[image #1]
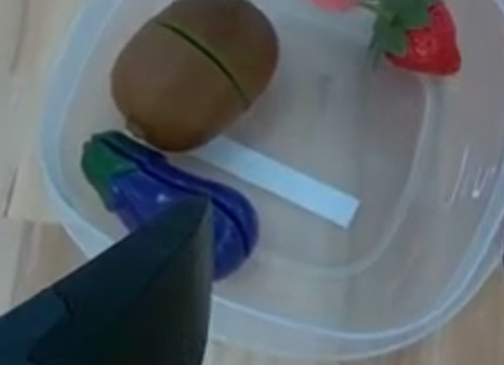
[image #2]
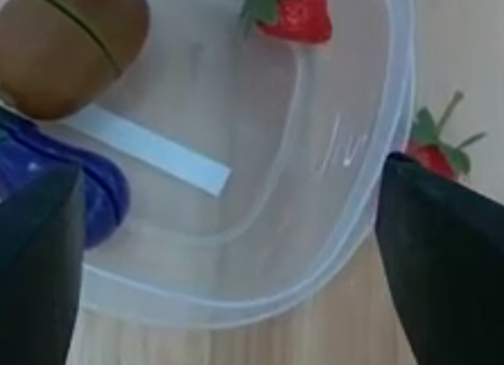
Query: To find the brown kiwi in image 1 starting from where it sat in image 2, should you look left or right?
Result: Right.
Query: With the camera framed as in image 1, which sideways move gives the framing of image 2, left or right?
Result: Right.
